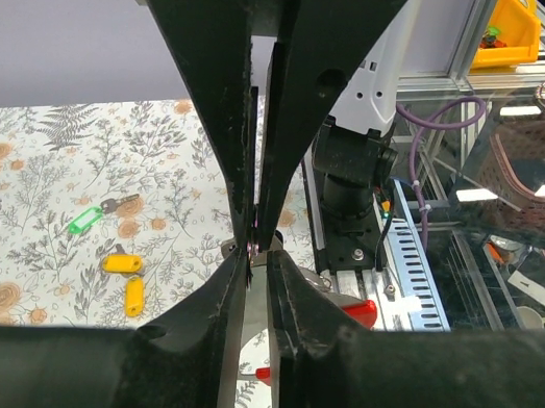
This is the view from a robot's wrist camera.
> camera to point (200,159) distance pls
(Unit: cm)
Roughly 60.9cm
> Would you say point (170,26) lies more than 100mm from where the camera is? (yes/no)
No
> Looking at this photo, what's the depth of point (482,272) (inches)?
Roughly 18.9in
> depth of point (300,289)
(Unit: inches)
Roughly 4.0in
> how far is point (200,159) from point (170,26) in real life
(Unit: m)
Roughly 0.540m
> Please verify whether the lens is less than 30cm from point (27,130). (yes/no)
No
